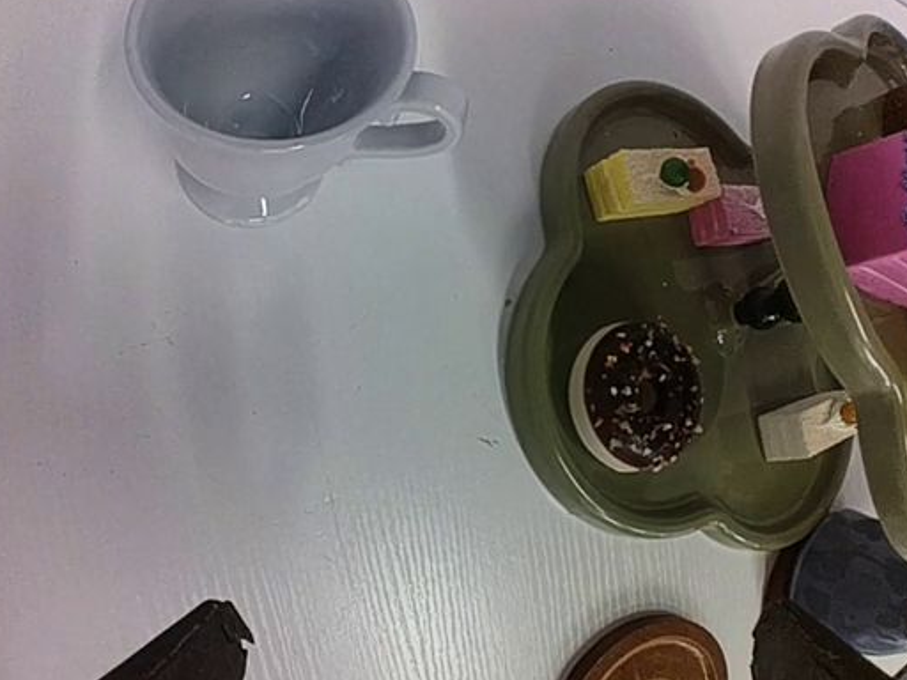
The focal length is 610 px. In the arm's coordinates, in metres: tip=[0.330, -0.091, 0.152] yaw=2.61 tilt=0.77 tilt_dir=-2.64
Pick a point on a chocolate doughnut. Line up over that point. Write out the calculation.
Chocolate doughnut: pixel (643, 394)
Where the gripper would land: (334, 536)
Error right in the picture ~ 0.125 m
Error up in the picture ~ 0.060 m
Picture right, in the arm's axes = (cos(yaw), sin(yaw)) = (cos(2.61), sin(2.61)) = (-0.862, 0.507)
Picture up, in the arm's axes = (-sin(yaw), cos(yaw)) = (-0.507, -0.862)
Move = error right * picture right + error up * picture up = 0.125 * (-0.862, 0.507) + 0.060 * (-0.507, -0.862) = (-0.138, 0.012) m
New position = tip + move = (0.330, -0.091) + (-0.138, 0.012) = (0.192, -0.079) m
Length of the move = sqrt((-0.138)**2 + 0.012**2) = 0.139 m
Lined up already (within 0.02 m)? 0.139 >= 0.02, so no
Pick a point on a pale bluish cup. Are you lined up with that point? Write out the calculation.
Pale bluish cup: pixel (280, 62)
Where the gripper would land: (334, 536)
Error right in the picture ~ -0.040 m
Error up in the picture ~ 0.173 m
Picture right, in the arm's axes = (cos(yaw), sin(yaw)) = (cos(2.61), sin(2.61)) = (-0.862, 0.507)
Picture up, in the arm's axes = (-sin(yaw), cos(yaw)) = (-0.507, -0.862)
Move = error right * picture right + error up * picture up = -0.040 * (-0.862, 0.507) + 0.173 * (-0.507, -0.862) = (-0.053, -0.169) m
New position = tip + move = (0.330, -0.091) + (-0.053, -0.169) = (0.277, -0.260) m
Length of the move = sqrt((-0.053)**2 + (-0.169)**2) = 0.177 m
Lined up (within 0.02 m)? 0.177 >= 0.02, so no
